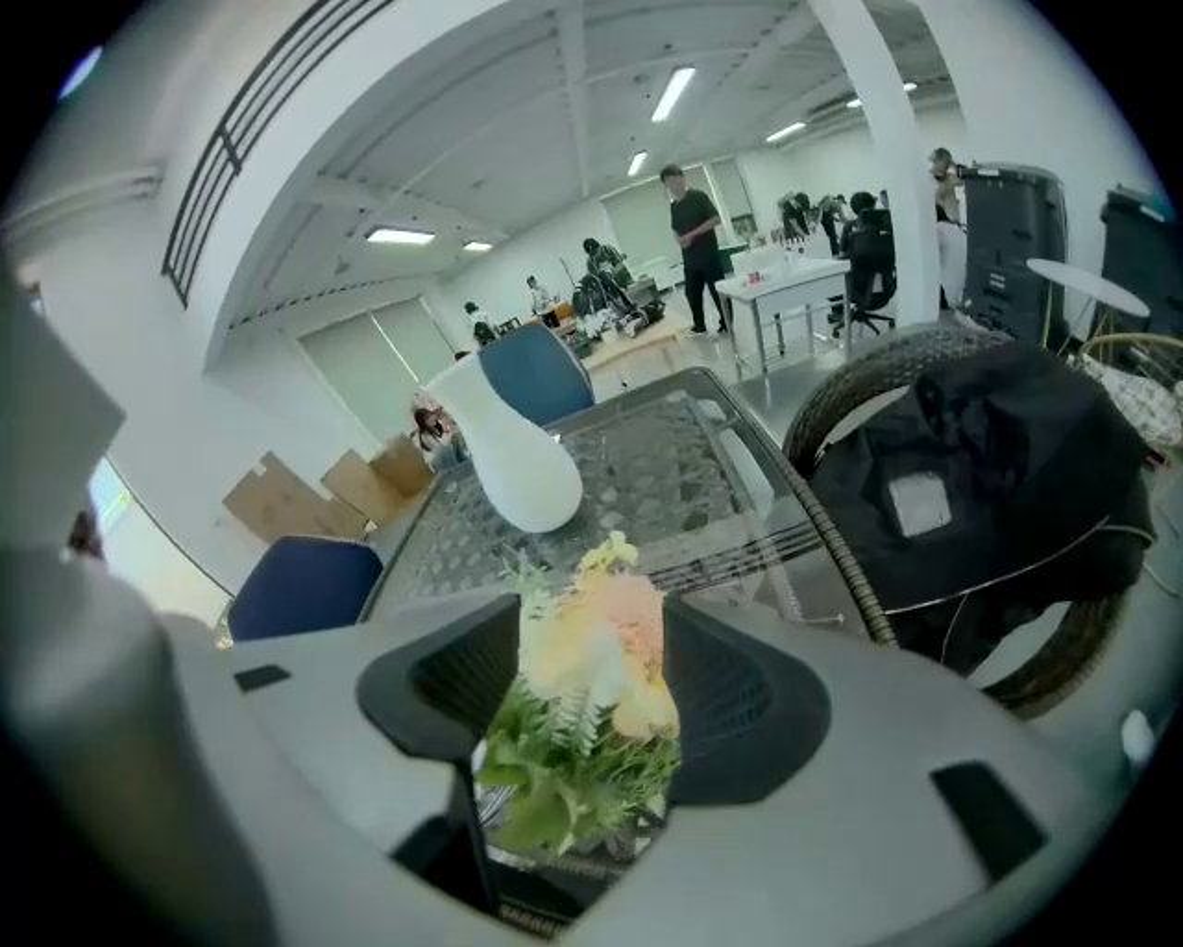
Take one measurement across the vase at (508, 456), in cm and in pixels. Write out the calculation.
Actual size: about 19.4 cm
Edge pixels: (434, 378), (568, 519)
Size in pixels = sqrt((568 - 434)^2 + (519 - 378)^2) = 195 px
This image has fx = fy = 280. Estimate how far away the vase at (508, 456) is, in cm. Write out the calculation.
Distance = focal length * actual size / size in pixels = 280 * 19.4 / 195 = 27.9 cm
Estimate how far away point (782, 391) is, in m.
1.265
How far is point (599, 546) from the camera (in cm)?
28.1
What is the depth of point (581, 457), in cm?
43.3
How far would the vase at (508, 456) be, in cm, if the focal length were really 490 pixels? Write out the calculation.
Distance = focal length * actual size / size in pixels = 490 * 19.4 / 195 = 48.7 cm
